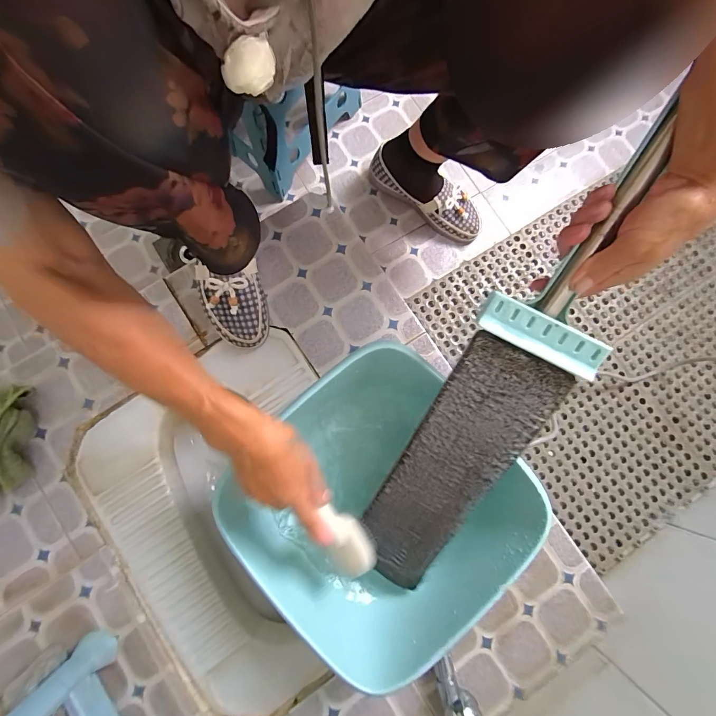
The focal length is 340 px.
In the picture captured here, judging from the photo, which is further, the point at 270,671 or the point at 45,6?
the point at 270,671

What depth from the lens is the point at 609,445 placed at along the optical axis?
0.62 meters

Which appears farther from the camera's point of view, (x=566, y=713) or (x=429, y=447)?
(x=566, y=713)

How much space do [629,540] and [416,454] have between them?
0.49 metres

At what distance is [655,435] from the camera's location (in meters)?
0.62

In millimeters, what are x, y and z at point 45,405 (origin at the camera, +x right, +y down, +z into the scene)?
(-469, 71, 516)

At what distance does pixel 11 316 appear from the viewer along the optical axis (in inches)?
24.64

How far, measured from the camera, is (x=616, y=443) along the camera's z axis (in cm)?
62.4

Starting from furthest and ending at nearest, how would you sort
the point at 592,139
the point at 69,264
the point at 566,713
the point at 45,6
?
1. the point at 592,139
2. the point at 566,713
3. the point at 69,264
4. the point at 45,6

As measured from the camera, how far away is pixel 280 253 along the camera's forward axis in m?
0.56

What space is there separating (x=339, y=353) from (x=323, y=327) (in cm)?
5.0

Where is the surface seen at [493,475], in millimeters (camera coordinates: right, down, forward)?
(151, 131, 385)

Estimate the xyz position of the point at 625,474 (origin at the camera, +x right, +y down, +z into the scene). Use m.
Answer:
(0.478, 0.208, 0.614)

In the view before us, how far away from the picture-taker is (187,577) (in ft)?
1.62

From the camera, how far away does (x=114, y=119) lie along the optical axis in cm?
14.6

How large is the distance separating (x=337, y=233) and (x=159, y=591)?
0.59m

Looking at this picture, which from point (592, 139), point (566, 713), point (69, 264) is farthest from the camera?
point (592, 139)

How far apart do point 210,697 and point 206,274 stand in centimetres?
59.0

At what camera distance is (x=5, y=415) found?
0.47m

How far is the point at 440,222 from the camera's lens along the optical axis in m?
0.67

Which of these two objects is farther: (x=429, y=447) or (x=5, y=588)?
(x=5, y=588)

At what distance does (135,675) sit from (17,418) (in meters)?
0.39

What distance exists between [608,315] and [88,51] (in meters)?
0.79
